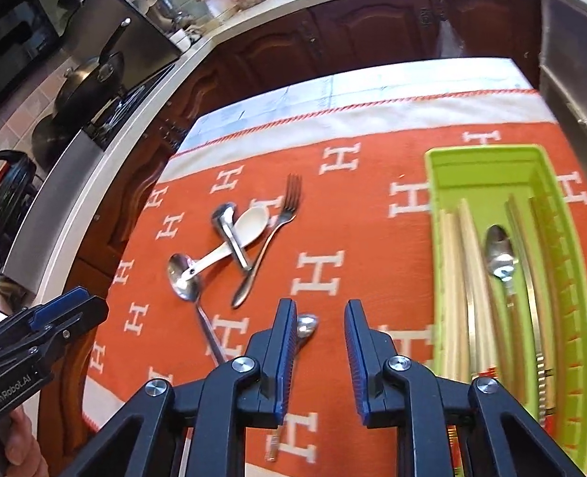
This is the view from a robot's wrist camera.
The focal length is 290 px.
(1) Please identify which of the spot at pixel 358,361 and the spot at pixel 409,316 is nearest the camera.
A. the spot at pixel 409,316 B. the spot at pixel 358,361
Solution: B.
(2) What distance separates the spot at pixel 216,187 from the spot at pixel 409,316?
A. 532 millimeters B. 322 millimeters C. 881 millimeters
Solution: B.
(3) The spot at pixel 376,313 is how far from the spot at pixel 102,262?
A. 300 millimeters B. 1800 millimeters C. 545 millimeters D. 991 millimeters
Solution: C.
